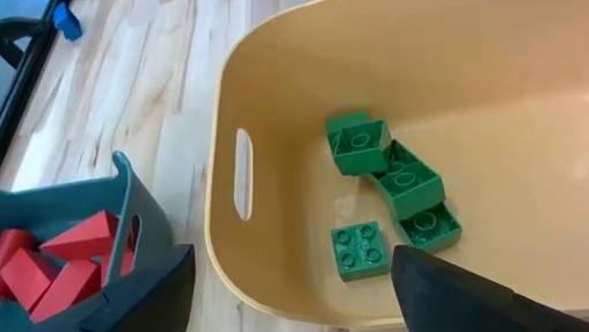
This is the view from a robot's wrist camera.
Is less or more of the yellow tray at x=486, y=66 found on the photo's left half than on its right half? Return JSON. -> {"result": "less"}
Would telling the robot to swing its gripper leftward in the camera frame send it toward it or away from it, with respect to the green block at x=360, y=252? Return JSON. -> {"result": "away from it"}
